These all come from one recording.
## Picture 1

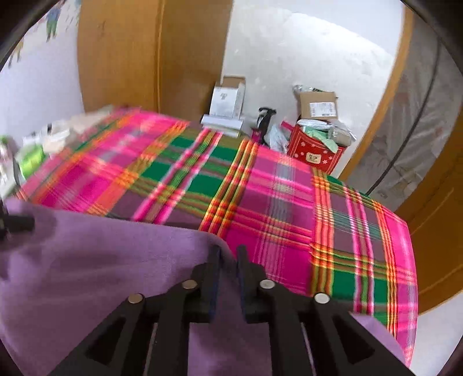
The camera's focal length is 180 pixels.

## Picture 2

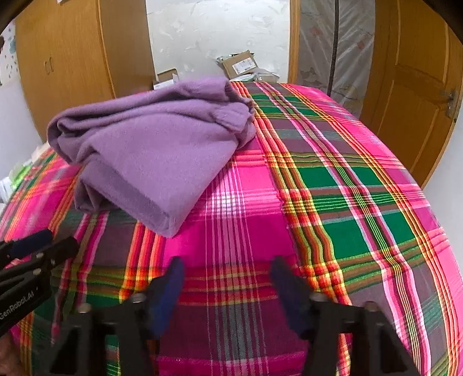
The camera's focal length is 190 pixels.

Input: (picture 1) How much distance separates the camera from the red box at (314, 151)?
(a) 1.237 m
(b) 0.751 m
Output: b
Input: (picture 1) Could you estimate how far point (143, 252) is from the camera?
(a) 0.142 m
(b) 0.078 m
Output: a
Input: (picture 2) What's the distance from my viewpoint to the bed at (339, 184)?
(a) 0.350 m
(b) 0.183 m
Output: b
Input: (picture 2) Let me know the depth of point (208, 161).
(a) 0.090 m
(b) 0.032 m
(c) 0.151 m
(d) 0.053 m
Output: c
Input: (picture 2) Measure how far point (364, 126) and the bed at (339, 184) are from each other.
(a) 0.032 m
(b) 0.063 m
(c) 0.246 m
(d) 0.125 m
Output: c
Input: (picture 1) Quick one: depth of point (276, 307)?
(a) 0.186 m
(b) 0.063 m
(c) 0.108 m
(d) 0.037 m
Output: b
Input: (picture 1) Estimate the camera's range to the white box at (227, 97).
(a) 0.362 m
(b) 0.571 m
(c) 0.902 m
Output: c
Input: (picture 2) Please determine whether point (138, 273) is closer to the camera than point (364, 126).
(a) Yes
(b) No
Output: a
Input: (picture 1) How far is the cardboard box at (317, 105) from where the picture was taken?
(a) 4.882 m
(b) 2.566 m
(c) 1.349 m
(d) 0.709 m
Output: d
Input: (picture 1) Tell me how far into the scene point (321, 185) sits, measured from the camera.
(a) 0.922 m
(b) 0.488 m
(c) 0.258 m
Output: c
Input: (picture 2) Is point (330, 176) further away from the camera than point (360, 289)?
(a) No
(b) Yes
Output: b
